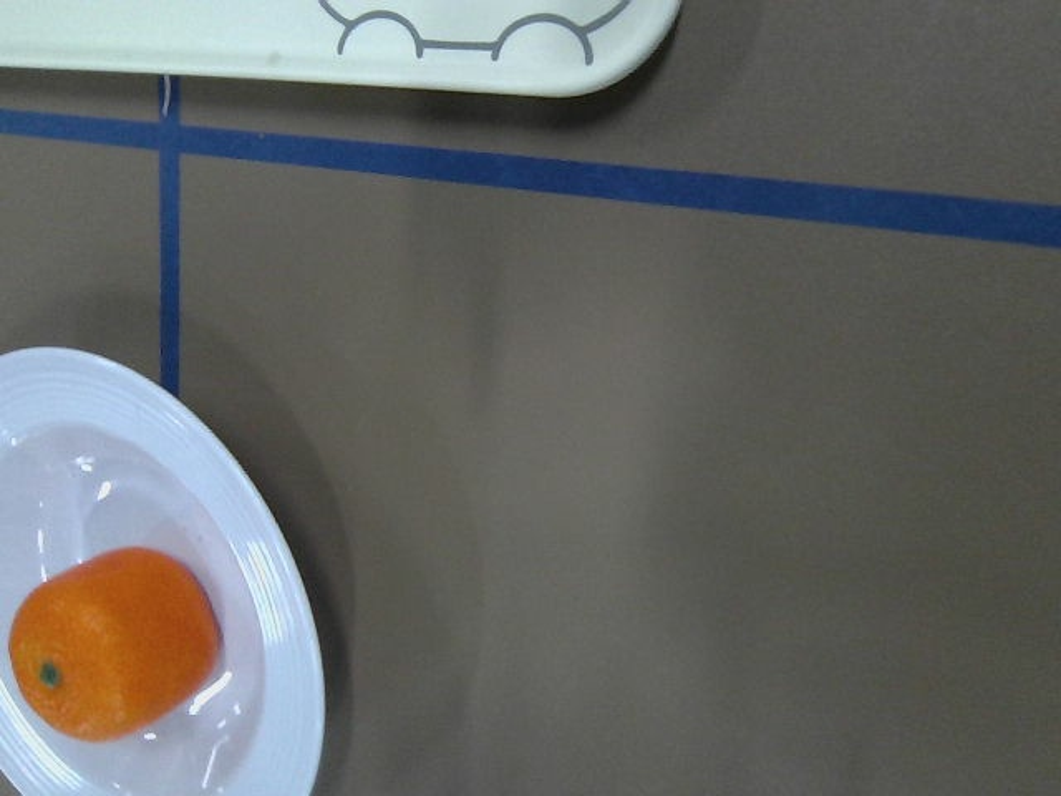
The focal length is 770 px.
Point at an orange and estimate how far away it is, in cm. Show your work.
Location: (116, 639)
Edges: (75, 566), (152, 720)
Apparent size = √((152 - 75)² + (720 - 566)²) = 172 px
Real size ≈ 6.5 cm
Distance = focal length × real size / apparent size = 770 × 6.5 / 172 = 29.1 cm
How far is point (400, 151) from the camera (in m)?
0.253
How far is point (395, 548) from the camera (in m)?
0.284
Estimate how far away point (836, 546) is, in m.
0.223
